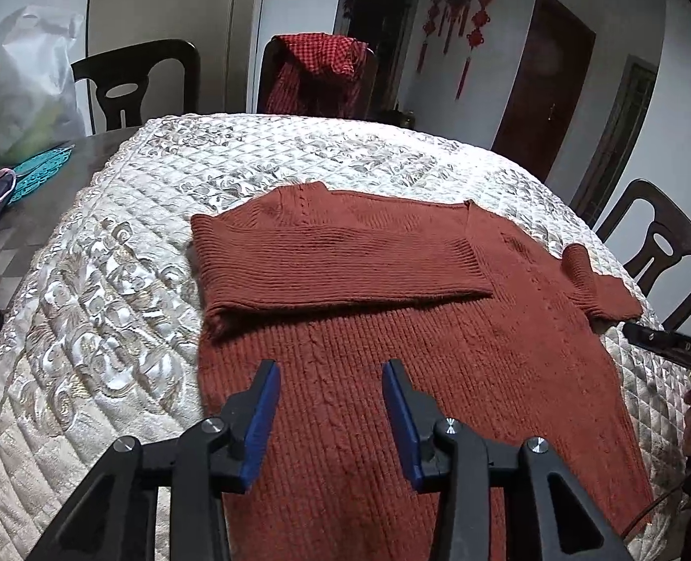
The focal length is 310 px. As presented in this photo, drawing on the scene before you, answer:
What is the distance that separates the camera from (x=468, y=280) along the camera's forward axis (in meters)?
0.246

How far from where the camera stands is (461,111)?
226.5 centimetres

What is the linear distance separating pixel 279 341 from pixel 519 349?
0.567 ft

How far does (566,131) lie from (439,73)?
135.0 cm

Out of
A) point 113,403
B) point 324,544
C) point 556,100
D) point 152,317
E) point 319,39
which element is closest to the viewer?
point 324,544

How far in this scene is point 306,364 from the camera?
0.165 m

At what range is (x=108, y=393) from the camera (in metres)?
0.127

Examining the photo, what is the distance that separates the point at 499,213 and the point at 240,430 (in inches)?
16.33

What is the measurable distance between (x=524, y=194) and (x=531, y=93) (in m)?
2.297

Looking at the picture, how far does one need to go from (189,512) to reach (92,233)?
0.281 m

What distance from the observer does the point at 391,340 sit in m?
0.188

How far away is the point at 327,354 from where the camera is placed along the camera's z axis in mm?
172

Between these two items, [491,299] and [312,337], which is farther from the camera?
[491,299]

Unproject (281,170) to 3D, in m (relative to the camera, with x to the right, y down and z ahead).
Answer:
(-0.075, -0.130, 0.342)

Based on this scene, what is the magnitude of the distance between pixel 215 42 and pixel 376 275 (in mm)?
1004

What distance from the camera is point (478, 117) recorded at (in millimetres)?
2132

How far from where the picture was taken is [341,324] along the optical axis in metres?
0.190

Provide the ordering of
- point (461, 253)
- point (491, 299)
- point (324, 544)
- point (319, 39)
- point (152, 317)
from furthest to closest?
point (319, 39), point (461, 253), point (491, 299), point (152, 317), point (324, 544)

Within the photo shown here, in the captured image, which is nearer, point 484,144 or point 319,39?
point 319,39

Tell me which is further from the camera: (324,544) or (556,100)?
(556,100)

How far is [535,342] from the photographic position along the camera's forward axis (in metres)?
0.210

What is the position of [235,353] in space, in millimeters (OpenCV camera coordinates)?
(-61, 41, 161)

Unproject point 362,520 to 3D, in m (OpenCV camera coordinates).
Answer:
(0.010, 0.109, 0.108)
